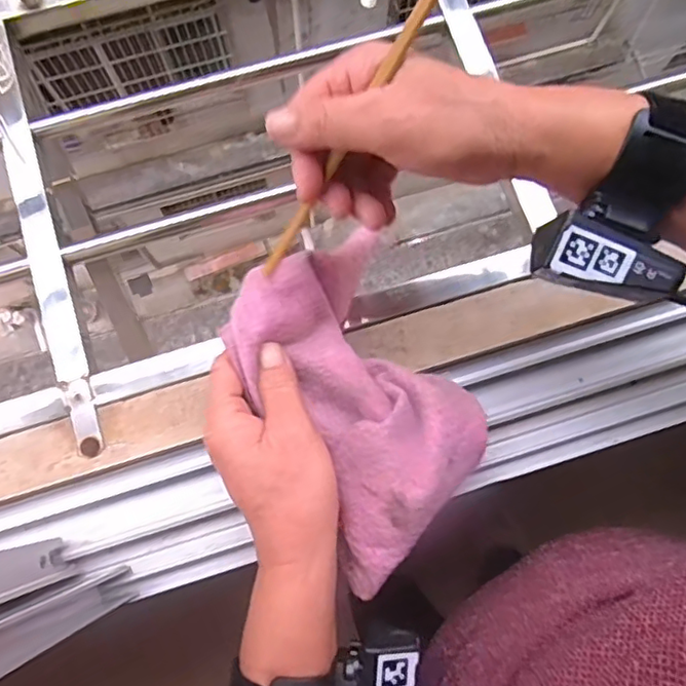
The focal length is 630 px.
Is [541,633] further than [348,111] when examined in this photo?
Yes

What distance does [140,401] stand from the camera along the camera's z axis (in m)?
0.443

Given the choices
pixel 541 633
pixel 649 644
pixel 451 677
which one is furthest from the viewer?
pixel 451 677

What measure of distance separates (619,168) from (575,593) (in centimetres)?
22.4

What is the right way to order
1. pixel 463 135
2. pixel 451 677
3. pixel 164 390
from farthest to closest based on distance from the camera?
pixel 164 390
pixel 451 677
pixel 463 135

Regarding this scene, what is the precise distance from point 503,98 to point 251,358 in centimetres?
19.1

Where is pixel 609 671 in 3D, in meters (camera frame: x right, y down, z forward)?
(0.099, 0.122, 0.233)

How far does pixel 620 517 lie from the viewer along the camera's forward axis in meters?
1.678

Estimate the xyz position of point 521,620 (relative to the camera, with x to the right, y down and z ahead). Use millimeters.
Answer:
(101, 158, 357)

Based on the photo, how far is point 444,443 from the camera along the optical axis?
35.3 cm

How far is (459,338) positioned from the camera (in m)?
0.458

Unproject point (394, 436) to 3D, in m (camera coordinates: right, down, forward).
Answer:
(0.029, 0.052, 0.349)

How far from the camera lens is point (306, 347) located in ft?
1.254

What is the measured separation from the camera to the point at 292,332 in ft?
1.255

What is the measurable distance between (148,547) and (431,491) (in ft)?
0.647

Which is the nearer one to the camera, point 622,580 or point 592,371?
point 622,580

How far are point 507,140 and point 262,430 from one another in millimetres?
194

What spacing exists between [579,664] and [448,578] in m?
1.132

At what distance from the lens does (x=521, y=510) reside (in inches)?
61.26

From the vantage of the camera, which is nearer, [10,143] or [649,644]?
[649,644]

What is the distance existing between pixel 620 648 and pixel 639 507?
158.4 cm

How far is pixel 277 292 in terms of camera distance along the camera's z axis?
378mm

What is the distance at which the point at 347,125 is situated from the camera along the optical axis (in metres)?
0.289
